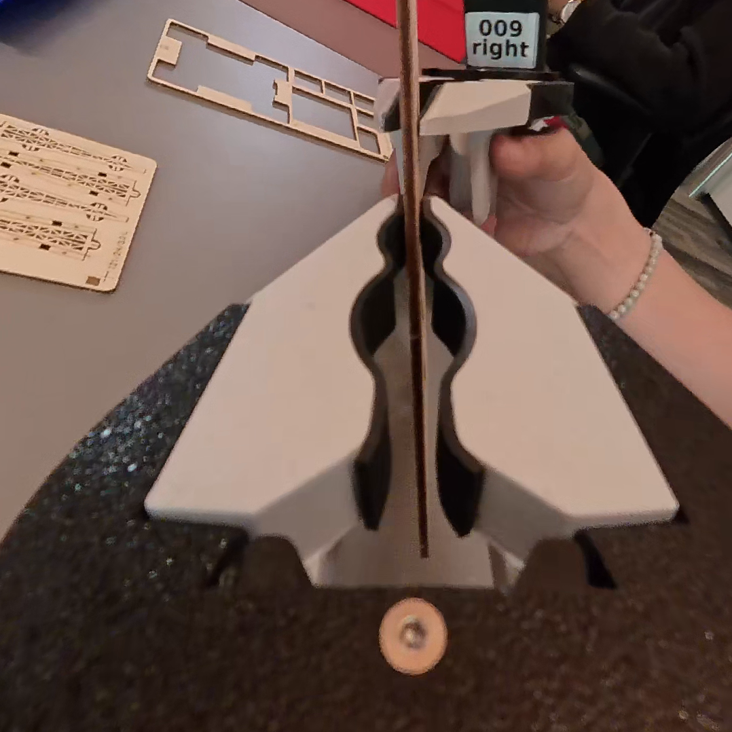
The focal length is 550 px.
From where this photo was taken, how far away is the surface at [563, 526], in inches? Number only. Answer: 2.6
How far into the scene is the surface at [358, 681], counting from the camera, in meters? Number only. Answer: 0.054
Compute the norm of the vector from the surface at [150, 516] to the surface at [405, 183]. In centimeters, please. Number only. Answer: 8.2
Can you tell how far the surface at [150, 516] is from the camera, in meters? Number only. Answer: 0.072
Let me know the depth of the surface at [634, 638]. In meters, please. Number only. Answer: 0.054
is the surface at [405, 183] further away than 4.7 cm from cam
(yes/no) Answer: yes
